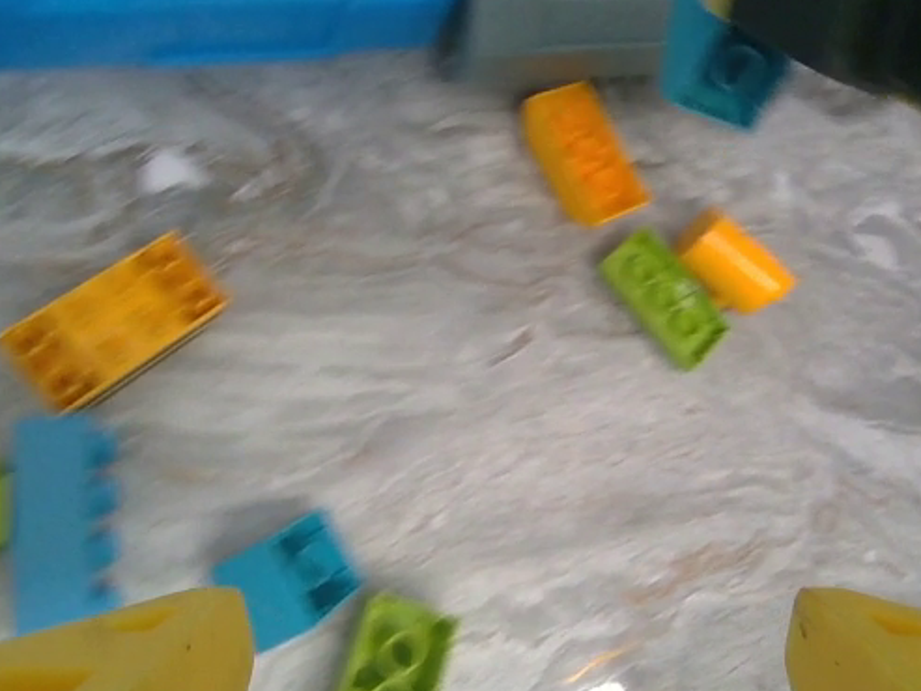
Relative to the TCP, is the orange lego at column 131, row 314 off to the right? Nope.
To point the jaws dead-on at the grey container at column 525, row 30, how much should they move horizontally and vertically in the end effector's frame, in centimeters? Move 0.3 cm right and 6.3 cm up.
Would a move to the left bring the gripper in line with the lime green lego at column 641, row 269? Nope.
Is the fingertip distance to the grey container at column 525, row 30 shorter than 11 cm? Nope.
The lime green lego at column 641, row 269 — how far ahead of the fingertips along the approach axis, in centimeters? Roughly 25.1 cm.
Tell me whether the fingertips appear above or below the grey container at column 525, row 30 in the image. In the image, the fingertips are below the grey container at column 525, row 30.
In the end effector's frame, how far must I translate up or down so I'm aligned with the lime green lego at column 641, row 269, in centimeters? It's 3.8 cm down in the gripper's frame.
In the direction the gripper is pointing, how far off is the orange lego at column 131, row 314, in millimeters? Around 149 mm forward.
